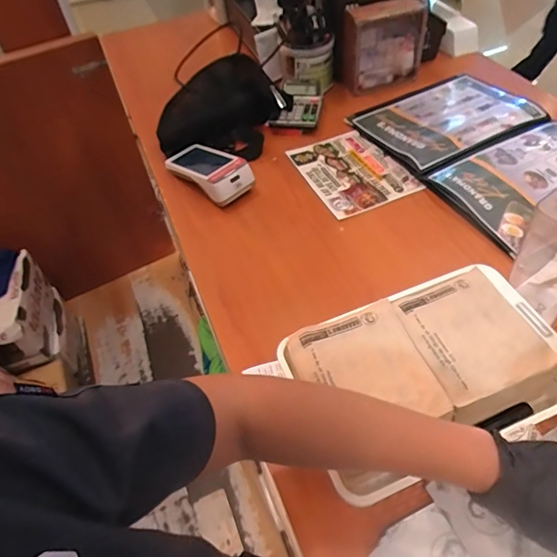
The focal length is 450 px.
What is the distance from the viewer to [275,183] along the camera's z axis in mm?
773

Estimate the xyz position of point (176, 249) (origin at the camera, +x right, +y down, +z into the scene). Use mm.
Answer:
(-418, -120, 1858)

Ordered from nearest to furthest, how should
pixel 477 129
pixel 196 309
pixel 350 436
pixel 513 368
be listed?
pixel 350 436, pixel 513 368, pixel 477 129, pixel 196 309

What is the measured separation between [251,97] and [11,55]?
3.206 feet

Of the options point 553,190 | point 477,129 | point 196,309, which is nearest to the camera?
point 553,190

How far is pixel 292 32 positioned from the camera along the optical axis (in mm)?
886

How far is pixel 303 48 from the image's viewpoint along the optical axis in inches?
35.75

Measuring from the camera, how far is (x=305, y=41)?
2.970 feet

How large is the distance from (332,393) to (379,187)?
491 millimetres

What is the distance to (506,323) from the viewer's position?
49.4 cm

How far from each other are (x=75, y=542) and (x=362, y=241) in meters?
0.557

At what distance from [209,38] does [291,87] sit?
0.720 ft

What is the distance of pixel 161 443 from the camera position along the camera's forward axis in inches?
10.98

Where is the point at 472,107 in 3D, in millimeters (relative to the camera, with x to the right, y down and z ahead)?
(379, -334, 872)

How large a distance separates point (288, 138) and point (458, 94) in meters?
0.372

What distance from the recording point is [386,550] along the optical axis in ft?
1.380

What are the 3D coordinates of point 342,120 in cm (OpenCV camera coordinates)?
(12.7, -31.4, 89.6)

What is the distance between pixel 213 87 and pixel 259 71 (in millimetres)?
96

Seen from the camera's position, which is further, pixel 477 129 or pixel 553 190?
pixel 477 129

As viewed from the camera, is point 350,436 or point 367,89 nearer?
point 350,436

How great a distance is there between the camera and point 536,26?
2303 millimetres

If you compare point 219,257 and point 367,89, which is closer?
point 219,257

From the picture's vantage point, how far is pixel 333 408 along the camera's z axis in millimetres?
346
